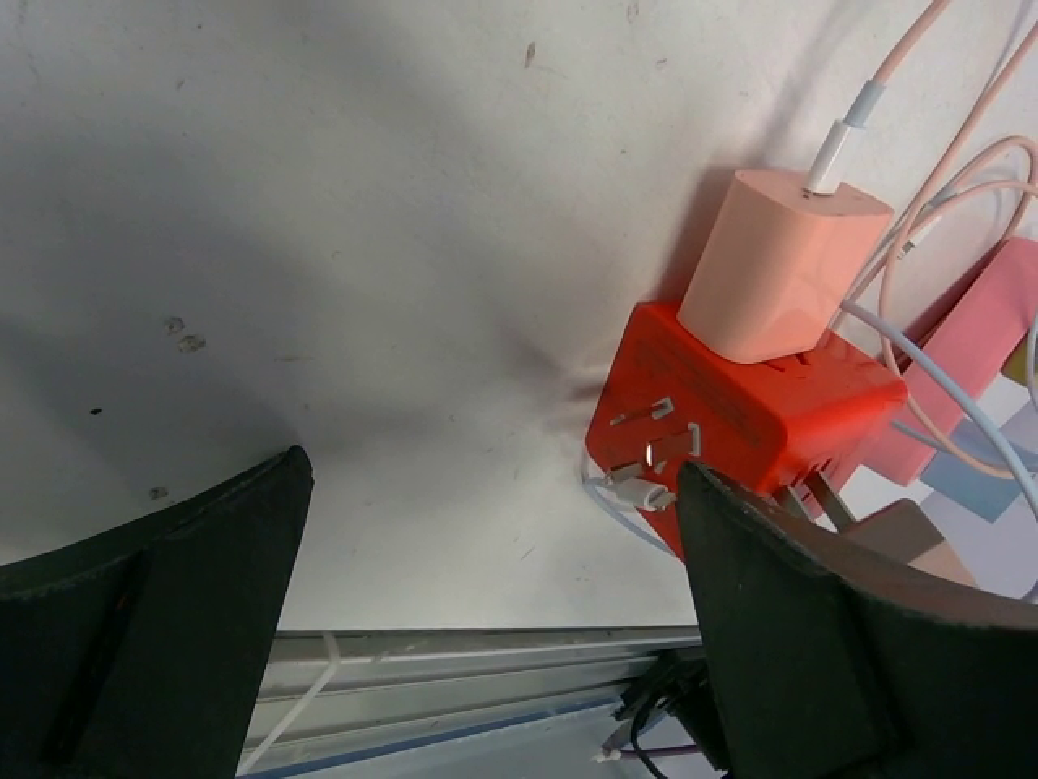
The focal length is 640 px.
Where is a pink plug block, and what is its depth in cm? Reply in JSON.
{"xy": [985, 325], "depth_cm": 29.3}
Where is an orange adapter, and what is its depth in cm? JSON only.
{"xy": [784, 421], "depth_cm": 15.1}
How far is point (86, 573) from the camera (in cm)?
7.8
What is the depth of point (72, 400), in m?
0.113
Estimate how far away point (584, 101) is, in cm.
13.2
